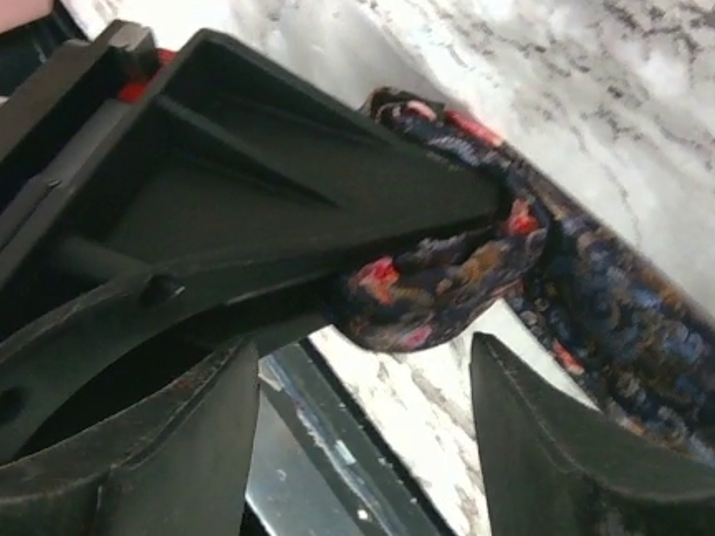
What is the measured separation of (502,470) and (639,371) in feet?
0.183

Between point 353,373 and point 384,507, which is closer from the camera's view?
point 353,373

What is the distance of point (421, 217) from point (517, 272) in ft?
0.094

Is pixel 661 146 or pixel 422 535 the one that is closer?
pixel 661 146

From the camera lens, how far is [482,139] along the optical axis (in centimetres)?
16.0

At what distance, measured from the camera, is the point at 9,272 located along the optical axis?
118 mm

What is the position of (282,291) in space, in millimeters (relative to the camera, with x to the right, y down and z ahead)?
(-19, 6, 166)

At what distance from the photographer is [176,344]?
160 mm

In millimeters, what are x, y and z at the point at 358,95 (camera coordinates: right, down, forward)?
(0, -53, 199)

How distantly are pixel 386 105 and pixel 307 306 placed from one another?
5.7cm

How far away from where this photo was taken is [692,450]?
0.140 m

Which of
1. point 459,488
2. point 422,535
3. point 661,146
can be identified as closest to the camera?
point 661,146

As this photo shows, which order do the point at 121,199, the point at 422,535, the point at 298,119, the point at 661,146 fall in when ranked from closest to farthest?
the point at 661,146, the point at 121,199, the point at 298,119, the point at 422,535

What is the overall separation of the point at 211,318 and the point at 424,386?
121mm

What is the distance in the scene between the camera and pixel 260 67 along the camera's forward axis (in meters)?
0.156

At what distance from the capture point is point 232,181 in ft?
0.493

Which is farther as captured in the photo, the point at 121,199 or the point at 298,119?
the point at 298,119

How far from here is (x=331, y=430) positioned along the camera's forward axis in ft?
1.305

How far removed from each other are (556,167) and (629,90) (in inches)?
1.10

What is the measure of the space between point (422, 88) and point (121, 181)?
80mm

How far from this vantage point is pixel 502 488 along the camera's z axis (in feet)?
0.357

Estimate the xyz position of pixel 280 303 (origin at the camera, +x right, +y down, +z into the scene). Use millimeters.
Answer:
(-19, 9, 166)

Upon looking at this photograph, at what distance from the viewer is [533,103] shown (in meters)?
0.142
